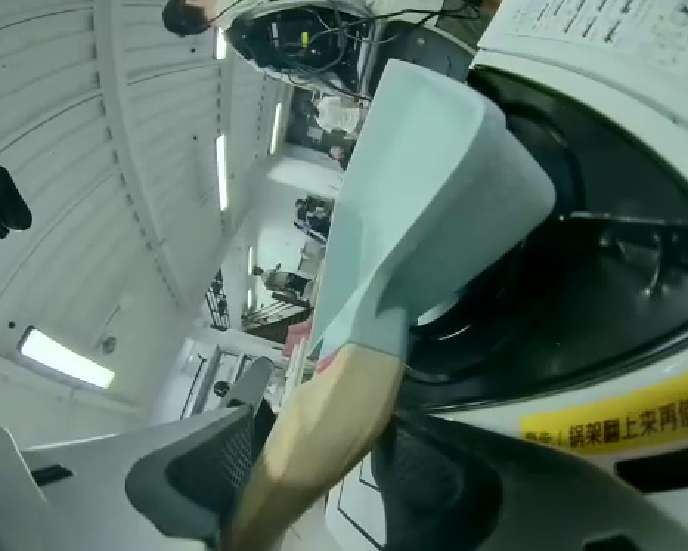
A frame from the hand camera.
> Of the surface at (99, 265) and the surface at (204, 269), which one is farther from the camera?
The surface at (204, 269), it's more distant.
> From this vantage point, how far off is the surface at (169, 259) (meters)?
2.55 m, roughly.
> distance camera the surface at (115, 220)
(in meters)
It's about 1.62 m away.
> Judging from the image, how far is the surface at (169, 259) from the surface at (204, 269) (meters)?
approx 1.58 m
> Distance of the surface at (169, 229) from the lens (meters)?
2.68 m.
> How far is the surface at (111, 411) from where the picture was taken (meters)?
The depth is 1.73 m.
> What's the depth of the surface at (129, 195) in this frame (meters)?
Looks like 1.73 m.
